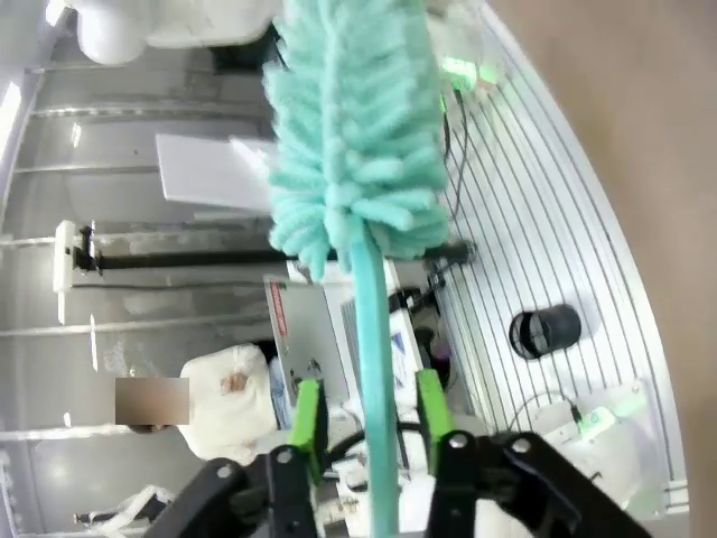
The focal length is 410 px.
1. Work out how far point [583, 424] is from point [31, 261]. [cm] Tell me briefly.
About 300 centimetres apart.
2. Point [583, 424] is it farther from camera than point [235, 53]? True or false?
false
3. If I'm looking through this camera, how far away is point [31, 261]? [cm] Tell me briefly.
Around 208 centimetres.
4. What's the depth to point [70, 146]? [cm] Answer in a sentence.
Point [70, 146] sits about 241 centimetres away.
